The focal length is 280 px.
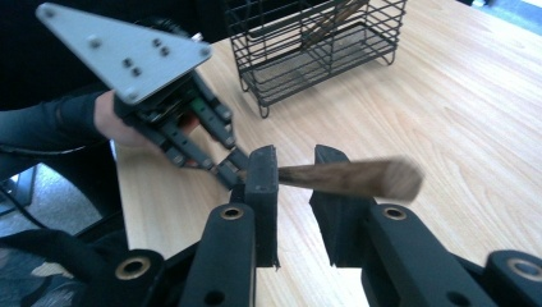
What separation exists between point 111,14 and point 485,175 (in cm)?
121.2

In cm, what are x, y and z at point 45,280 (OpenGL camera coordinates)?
(-22.4, -12.7, -27.5)

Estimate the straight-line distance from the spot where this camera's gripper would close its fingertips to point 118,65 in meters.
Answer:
0.133

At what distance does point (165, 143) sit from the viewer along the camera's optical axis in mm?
224

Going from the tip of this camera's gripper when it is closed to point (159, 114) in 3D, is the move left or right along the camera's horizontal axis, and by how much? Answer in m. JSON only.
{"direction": "left", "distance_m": 0.097}

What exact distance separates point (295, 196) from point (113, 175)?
0.346 m

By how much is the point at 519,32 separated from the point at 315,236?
43.6 centimetres

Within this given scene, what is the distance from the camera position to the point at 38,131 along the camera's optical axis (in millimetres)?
297

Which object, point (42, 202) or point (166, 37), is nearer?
point (166, 37)

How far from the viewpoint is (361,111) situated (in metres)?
0.348

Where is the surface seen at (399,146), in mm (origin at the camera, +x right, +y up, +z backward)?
(144, 7, -309)

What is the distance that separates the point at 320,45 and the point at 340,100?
0.276 ft

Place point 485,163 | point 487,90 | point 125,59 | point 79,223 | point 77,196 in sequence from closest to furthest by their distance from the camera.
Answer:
point 125,59 < point 485,163 < point 487,90 < point 79,223 < point 77,196

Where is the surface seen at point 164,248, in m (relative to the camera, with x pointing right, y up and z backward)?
(-0.104, -0.094, -0.271)

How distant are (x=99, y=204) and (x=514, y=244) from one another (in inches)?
22.79

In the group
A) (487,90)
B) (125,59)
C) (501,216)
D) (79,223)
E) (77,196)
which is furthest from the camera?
(77,196)

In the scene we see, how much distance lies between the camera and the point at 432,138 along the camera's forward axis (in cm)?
30.9

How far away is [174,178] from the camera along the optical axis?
322mm

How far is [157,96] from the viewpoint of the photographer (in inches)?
8.38

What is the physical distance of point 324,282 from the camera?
0.234 meters

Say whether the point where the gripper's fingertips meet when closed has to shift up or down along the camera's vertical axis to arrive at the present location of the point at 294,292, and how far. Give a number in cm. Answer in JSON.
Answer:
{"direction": "down", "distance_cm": 11.0}

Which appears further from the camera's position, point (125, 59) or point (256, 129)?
point (256, 129)

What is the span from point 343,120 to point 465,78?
6.97 inches

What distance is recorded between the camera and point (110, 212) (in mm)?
512

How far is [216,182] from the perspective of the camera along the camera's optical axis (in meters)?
0.312

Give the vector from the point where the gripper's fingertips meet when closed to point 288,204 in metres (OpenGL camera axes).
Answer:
(0.009, -0.045, -0.171)

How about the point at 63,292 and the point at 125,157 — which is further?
the point at 125,157
